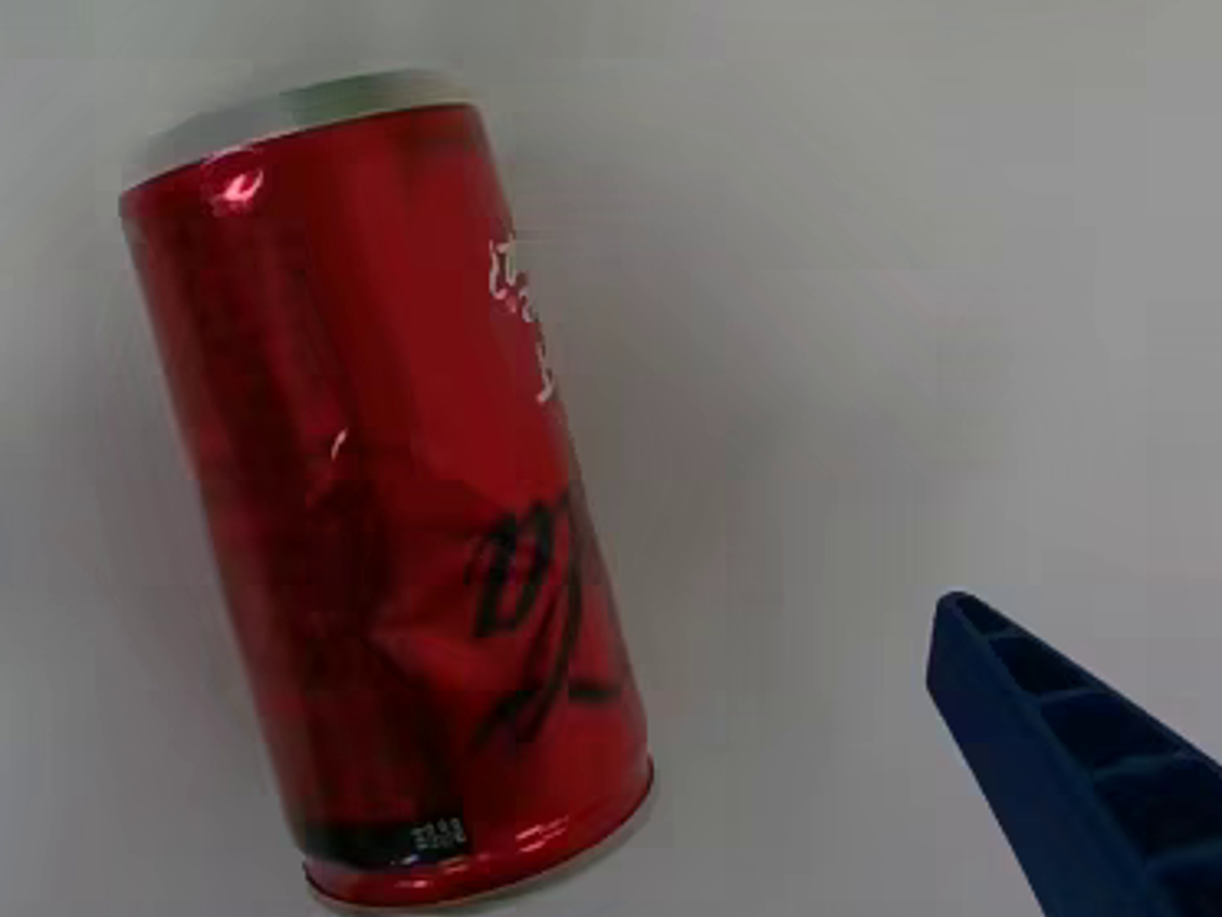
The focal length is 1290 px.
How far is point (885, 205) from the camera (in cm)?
23.2
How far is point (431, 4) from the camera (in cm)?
21.8
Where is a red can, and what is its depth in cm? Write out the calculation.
Location: (395, 491)
Edge pixels: (284, 99), (499, 892)
Span in pixels = √((499 − 284)² + (892 − 99)²) = 822 px
Physical span ≈ 10.2 cm
Depth = focal length × physical span ÷ span in pixels = 1290 × 10.2 ÷ 822 = 16.0 cm
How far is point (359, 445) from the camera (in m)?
0.160
